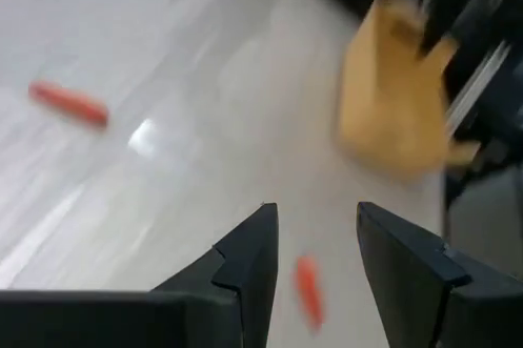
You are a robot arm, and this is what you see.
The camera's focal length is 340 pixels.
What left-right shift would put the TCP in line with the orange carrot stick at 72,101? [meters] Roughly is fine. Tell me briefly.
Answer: Roughly 0.17 metres left for the orange carrot stick at 72,101.
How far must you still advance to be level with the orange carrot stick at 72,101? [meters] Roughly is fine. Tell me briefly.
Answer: About 0.16 metres along the axis.
